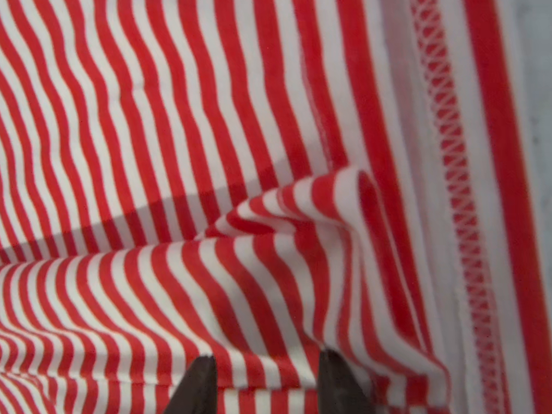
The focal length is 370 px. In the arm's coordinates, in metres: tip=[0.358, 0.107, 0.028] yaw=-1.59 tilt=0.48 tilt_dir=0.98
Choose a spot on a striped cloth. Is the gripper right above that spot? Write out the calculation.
Striped cloth: at (134, 113)
Going straight down, the gripper lands at: (274, 349)
Gap right in the image: about -0.044 m
Gap up in the image: about 0.060 m
Image right, in the arm's axes = (cos(yaw), sin(yaw)) = (cos(-1.59), sin(-1.59)) = (-0.019, -1.000)
Image up, in the arm's axes = (-sin(yaw), cos(yaw)) = (1.000, -0.019)
Move = gap right * image right + gap up * image up = -0.044 * (-0.019, -1.000) + 0.060 * (1.000, -0.019) = (0.061, 0.043) m
Target = tip + move = (0.358, 0.107) + (0.061, 0.043) = (0.419, 0.150) m
Distance to move = sqrt(0.061^2 + 0.043^2) = 0.075 m
Lined up (within 0.02 m)? 0.075 >= 0.02, so no
